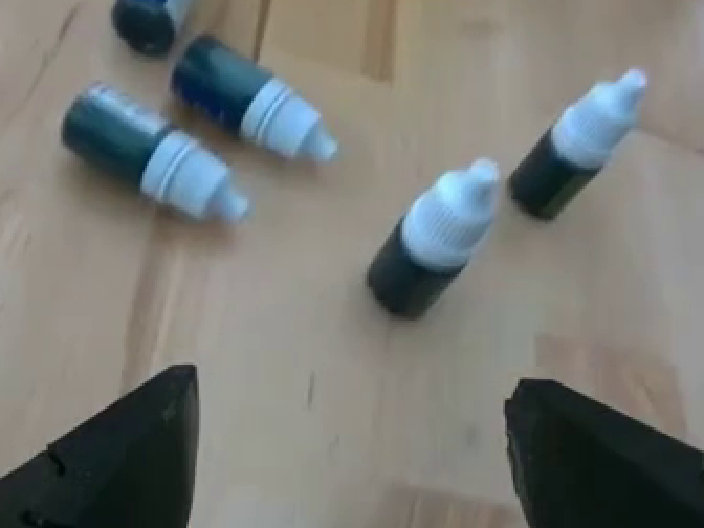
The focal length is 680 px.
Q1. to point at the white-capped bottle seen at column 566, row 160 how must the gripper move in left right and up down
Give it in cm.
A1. Right 6.3 cm, up 2.3 cm

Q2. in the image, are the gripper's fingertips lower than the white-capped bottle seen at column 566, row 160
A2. Yes

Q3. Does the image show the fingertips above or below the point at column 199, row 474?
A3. Above

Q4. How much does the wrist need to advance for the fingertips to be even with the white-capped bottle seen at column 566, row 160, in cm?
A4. ~8.9 cm

